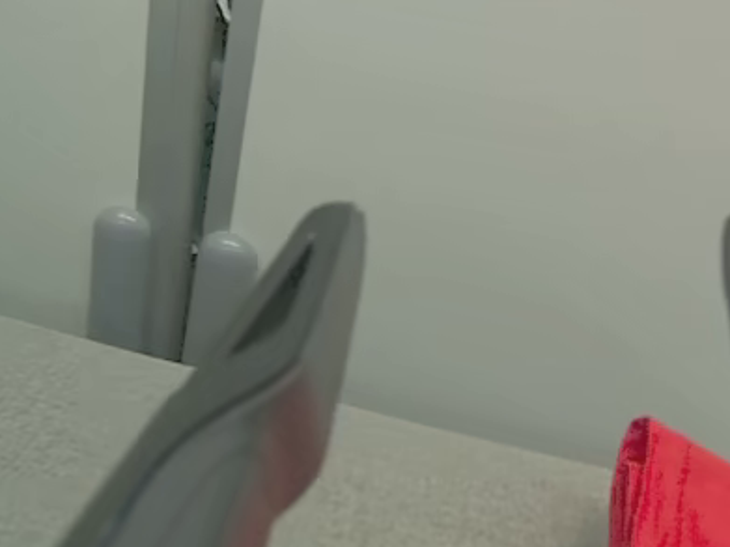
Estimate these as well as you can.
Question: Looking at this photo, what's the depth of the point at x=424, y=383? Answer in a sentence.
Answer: The point at x=424, y=383 is at a depth of 692 millimetres.

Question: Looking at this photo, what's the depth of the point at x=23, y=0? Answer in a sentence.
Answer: The point at x=23, y=0 is at a depth of 596 millimetres.

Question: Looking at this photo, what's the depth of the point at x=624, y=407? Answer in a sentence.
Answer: The point at x=624, y=407 is at a depth of 658 millimetres.

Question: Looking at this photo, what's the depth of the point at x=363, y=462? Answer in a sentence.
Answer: The point at x=363, y=462 is at a depth of 356 millimetres.

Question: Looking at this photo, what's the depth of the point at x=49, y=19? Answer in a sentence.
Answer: The point at x=49, y=19 is at a depth of 599 millimetres.

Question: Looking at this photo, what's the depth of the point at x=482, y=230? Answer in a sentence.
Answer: The point at x=482, y=230 is at a depth of 609 millimetres.

